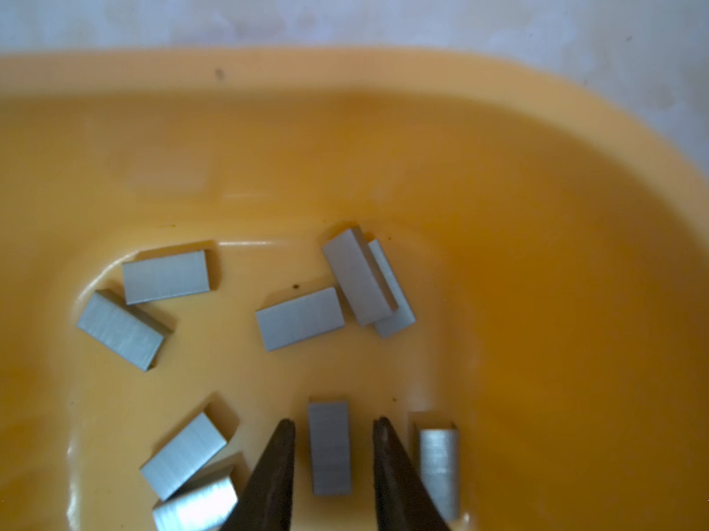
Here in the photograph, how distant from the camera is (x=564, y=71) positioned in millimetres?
108

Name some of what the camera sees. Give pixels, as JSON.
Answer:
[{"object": "yellow tray", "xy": [555, 137]}]

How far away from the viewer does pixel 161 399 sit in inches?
3.74

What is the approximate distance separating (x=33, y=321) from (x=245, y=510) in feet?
0.275

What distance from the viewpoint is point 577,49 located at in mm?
108

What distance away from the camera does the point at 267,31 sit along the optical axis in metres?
0.102

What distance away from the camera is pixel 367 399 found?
0.099 meters

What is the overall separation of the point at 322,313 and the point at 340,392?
0.026 m

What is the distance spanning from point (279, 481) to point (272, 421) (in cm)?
3.1

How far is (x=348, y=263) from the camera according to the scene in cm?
9.2

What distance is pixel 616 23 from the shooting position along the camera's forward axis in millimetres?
109

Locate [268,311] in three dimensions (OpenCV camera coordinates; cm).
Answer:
(-2.7, 1.4, 9.2)

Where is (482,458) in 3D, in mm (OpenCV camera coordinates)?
(40, 58, 98)

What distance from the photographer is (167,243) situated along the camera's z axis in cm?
9.3

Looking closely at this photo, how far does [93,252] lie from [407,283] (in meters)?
0.100
